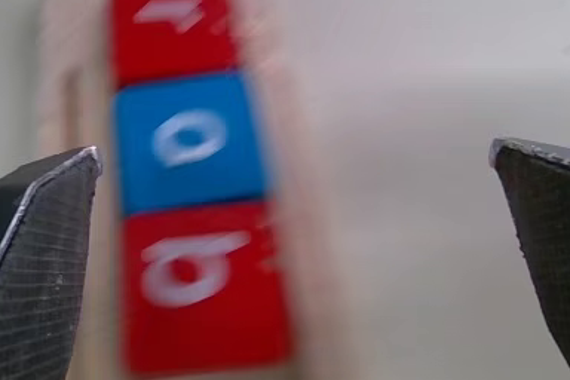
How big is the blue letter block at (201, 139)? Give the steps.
True size: about 3.1 cm
Endpoints: (119, 150), (255, 133)
Size in pixels = sqrt((255 - 119)^2 + (150 - 133)^2) = 137 px
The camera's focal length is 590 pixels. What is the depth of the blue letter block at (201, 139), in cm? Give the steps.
Depth = focal length * true size / size in pixels = 590 * 3.1 / 137 = 13.4 cm
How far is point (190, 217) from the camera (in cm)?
12.4
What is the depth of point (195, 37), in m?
0.147
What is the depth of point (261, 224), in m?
0.123
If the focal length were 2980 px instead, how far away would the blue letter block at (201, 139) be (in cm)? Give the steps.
Depth = focal length * true size / size in pixels = 2980 * 3.1 / 137 = 67.4 cm
